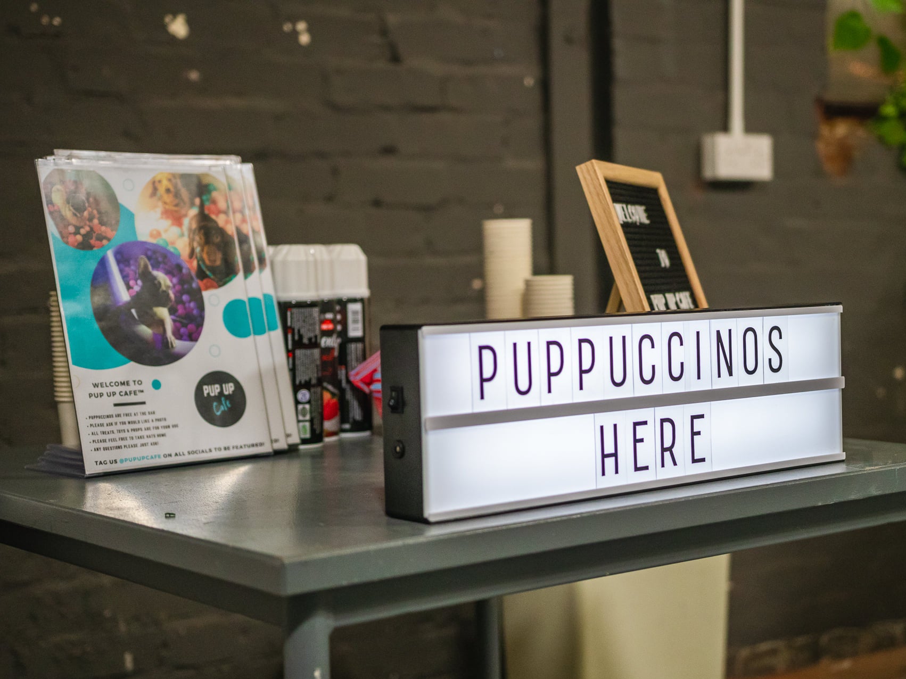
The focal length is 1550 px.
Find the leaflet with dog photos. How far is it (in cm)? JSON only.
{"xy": [154, 314], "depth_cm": 158.6}
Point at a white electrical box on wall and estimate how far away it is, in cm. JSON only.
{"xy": [736, 157], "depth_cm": 254.0}
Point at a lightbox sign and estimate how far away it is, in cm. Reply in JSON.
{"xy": [604, 406], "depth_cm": 133.9}
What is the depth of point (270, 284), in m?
1.681
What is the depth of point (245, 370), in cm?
163.8
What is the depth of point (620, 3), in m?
2.422
